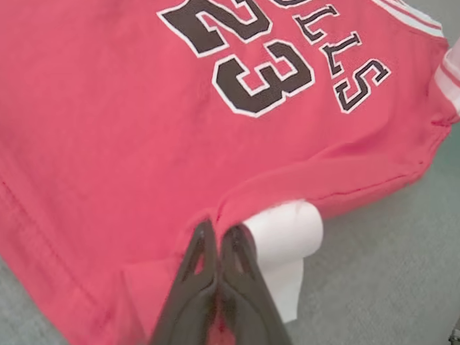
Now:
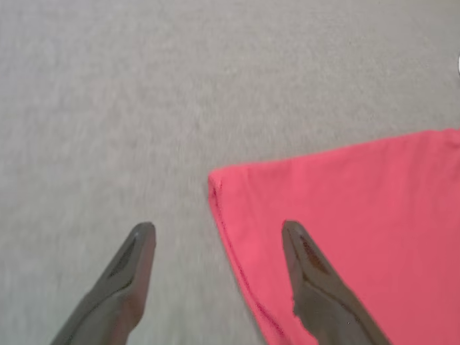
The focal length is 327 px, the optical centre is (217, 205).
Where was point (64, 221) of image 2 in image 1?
out of view
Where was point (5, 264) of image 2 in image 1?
out of view
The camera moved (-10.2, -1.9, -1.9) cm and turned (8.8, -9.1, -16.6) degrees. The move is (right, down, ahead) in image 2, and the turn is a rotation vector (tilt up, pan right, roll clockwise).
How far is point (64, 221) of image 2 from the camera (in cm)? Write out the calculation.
In image 1: out of view, so can't triangulate
Estimated depth ≈ 15.3 cm
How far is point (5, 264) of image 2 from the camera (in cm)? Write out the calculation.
In image 1: out of view, so can't triangulate
Estimated depth ≈ 13.9 cm
